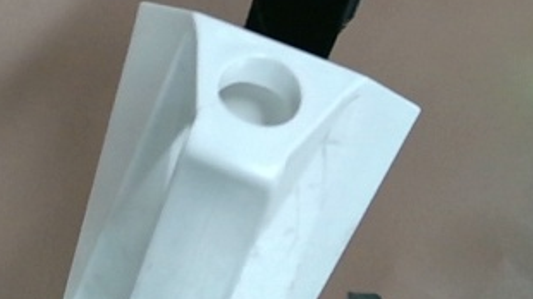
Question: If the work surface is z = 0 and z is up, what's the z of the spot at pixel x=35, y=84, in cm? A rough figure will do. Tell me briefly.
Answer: Its height is 0 centimetres.

